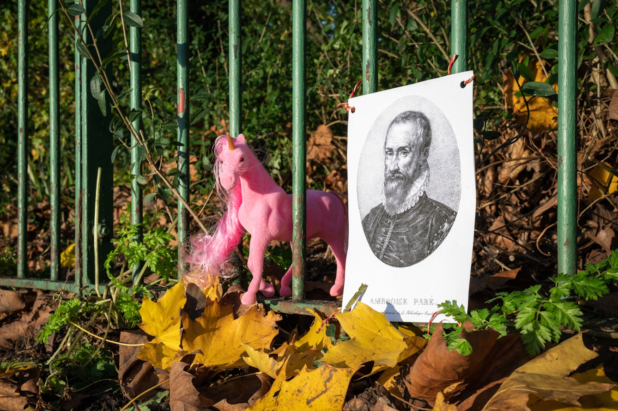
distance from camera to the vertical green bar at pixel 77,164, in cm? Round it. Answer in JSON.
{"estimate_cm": 122}

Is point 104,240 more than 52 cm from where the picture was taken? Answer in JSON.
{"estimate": true}

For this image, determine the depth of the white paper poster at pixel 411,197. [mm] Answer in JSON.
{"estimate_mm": 851}

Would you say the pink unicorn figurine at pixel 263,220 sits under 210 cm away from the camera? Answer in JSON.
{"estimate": true}

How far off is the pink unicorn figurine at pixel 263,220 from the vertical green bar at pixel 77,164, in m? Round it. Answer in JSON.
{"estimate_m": 0.45}

